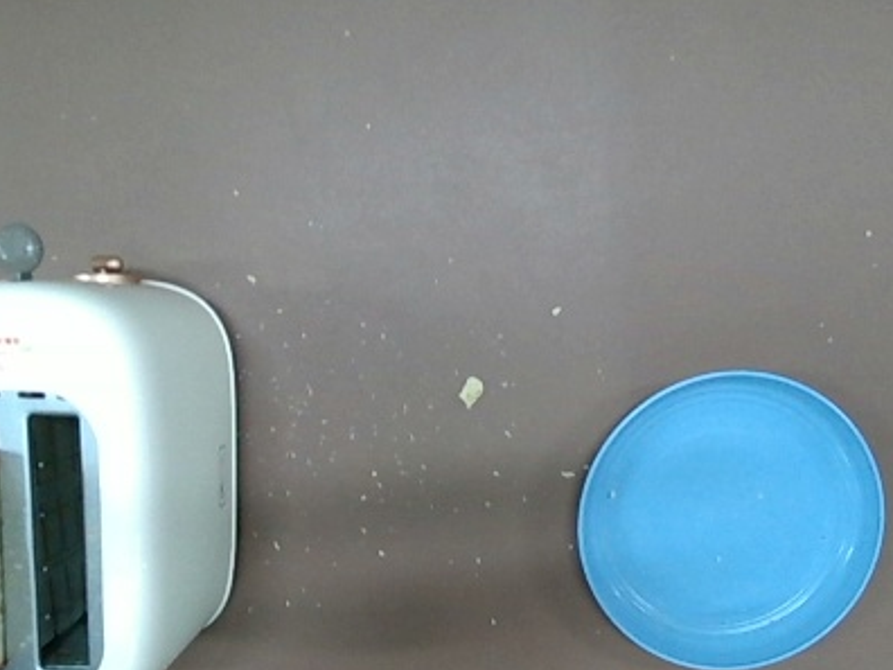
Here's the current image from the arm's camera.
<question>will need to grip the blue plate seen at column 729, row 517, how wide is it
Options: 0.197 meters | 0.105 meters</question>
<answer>0.197 meters</answer>
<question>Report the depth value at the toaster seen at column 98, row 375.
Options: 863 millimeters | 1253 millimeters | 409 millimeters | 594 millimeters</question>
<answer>409 millimeters</answer>
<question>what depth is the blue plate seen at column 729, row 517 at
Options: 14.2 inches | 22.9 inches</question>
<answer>22.9 inches</answer>
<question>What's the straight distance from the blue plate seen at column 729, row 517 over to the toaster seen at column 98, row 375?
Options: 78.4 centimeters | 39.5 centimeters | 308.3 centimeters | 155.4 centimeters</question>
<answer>39.5 centimeters</answer>
